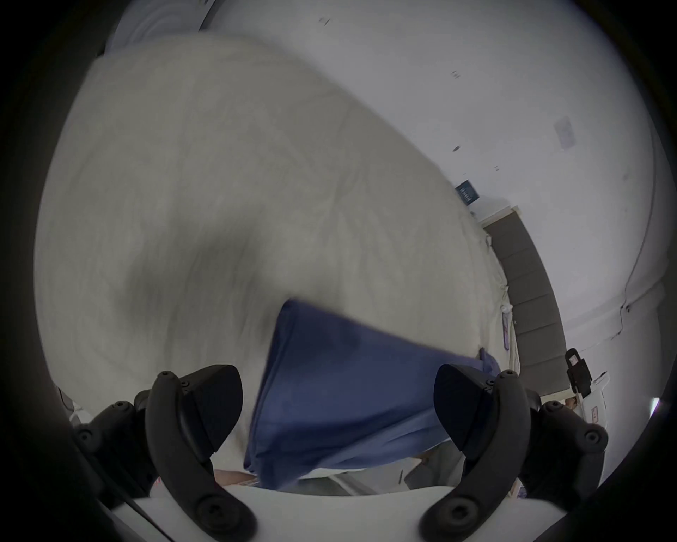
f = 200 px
Which is the more faraway one, point x=252, y=159 or point x=499, y=357?
[A] point x=499, y=357
[B] point x=252, y=159
A
Which is the more faraway one, point x=307, y=405 or point x=316, y=178?
[A] point x=307, y=405
[B] point x=316, y=178
B
Which is the more faraway one, point x=319, y=390 or point x=221, y=120?
[A] point x=221, y=120
[B] point x=319, y=390
A
I'd like the distance from the camera to point x=313, y=352.
[A] 29.8 centimetres
[B] 15.7 centimetres
B
